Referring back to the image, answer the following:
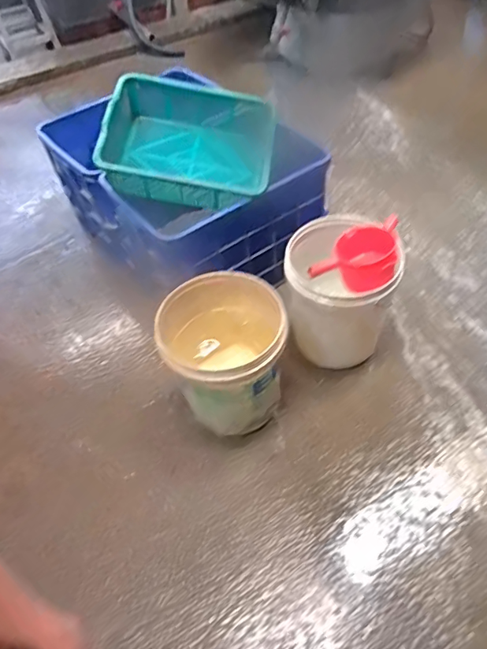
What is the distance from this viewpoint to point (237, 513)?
3.781 feet

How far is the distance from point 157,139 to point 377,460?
1204 mm

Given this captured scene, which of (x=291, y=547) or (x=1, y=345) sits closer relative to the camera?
(x=291, y=547)

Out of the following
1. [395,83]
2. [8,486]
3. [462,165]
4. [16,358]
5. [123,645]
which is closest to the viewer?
[123,645]

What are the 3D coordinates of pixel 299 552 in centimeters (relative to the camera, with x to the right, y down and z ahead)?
(13.5, 55.8, 108.2)

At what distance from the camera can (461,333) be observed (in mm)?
1472

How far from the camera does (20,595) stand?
0.392m

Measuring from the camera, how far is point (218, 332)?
1.335 metres

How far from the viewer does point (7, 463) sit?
1.304 metres

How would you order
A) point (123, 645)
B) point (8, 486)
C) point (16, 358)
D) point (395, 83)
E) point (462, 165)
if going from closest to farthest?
1. point (123, 645)
2. point (8, 486)
3. point (16, 358)
4. point (462, 165)
5. point (395, 83)

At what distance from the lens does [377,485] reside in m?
1.161

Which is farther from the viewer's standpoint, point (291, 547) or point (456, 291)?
point (456, 291)

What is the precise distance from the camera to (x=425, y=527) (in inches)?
41.77

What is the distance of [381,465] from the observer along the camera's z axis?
1200 mm

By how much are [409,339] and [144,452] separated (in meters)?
0.876

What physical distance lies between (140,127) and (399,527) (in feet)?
4.653

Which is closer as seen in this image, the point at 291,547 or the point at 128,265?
the point at 291,547

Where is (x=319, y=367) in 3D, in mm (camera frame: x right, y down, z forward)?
(232, 134, 1410)

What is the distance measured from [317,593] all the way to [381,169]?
1.699 metres

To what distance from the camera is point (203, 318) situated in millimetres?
1296

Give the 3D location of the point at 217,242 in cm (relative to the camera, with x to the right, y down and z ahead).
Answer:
(-7.3, -22.8, 142.0)

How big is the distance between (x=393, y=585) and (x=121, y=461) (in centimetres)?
76.6

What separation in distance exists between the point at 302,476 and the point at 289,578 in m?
0.263
